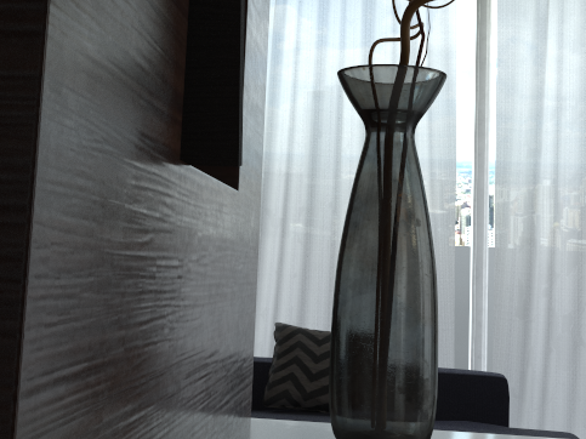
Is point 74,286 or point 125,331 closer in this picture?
point 74,286

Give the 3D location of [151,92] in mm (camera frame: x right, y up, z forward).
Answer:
(-76, 68, 571)

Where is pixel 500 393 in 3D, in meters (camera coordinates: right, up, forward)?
(0.86, -0.71, 4.59)

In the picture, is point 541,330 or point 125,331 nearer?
point 125,331

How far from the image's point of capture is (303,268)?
209 inches

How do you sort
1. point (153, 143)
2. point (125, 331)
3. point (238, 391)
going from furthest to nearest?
point (238, 391), point (153, 143), point (125, 331)

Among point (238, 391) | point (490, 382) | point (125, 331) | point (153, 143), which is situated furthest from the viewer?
point (490, 382)

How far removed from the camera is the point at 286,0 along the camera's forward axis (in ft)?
17.6

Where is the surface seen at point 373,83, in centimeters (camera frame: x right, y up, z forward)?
(33, 57, 444)

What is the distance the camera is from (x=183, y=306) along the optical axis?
0.70 metres

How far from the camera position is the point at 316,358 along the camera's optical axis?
4.53 meters

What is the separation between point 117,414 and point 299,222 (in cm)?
484

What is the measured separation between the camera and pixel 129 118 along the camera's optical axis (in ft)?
1.72

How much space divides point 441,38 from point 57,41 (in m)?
5.07

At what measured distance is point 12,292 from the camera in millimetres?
385

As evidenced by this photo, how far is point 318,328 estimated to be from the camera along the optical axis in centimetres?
533

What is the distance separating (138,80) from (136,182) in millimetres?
52

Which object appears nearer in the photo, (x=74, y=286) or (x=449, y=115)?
(x=74, y=286)

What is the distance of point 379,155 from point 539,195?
31.5 inches

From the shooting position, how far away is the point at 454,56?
209 inches

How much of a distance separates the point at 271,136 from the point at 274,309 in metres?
0.85

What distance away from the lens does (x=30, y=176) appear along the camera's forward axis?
15.2 inches

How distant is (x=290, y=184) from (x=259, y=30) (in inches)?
170
